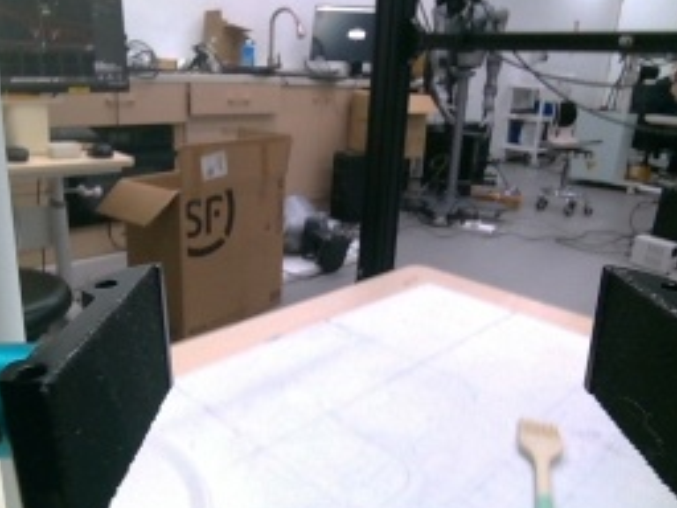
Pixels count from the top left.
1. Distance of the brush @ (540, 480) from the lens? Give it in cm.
Roughly 40.1 cm from the viewpoint.
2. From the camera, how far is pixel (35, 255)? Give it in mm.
Somewhere near 2320 mm.
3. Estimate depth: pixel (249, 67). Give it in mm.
It's about 3309 mm away.
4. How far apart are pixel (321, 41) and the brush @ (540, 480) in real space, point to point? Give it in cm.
Around 379.7 cm.
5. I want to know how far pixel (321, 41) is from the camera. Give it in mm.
The depth is 3848 mm.
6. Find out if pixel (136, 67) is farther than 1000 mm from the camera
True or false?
true
